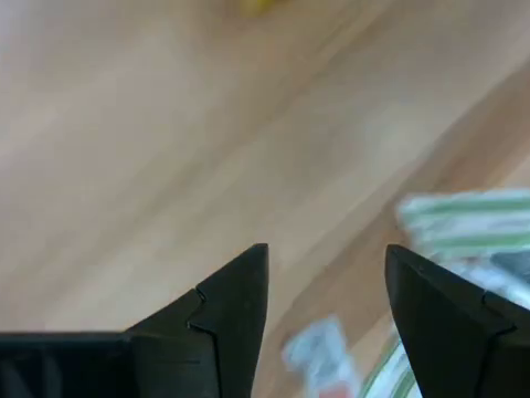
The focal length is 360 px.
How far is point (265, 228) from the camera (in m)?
0.188
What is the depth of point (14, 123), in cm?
17.2
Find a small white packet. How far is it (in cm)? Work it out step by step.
Location: (316, 355)
Opposite edges: (300, 372), (349, 355)
Apparent size = sqrt((349 - 300)^2 + (372 - 355)^2) = 52 px
Actual size: about 2.8 cm
Depth = focal length * actual size / apparent size = 360 * 2.8 / 52 = 19.4 cm
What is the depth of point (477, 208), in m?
0.197
